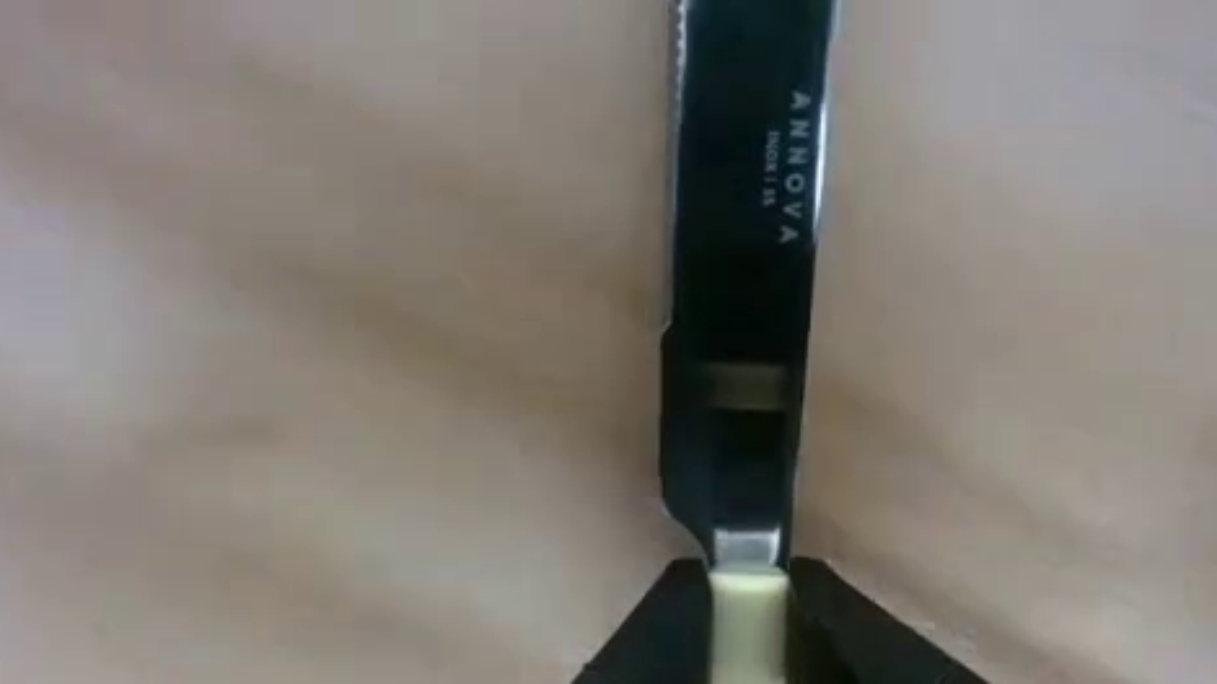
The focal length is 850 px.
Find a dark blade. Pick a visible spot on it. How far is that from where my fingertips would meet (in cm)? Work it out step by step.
Where the fingertips would meet: at (761, 607), depth ~ 10.9 cm
Dark blade: at (752, 50), depth ~ 8.3 cm
Forward = object depth - fingertip depth = 8.3 - 10.9 = -2.6 cm
Right of the fingertips ~ -0.3 cm
Down from the fingertips ~ -5.9 cm
Distance = sqrt(forward**2 + right**2 + down**2) = sqrt((-2.6)**2 + (-0.3)**2 + (-5.9)**2) = 6.5 cm
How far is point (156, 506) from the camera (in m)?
0.121
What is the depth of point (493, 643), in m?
0.126
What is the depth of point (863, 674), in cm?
7.6
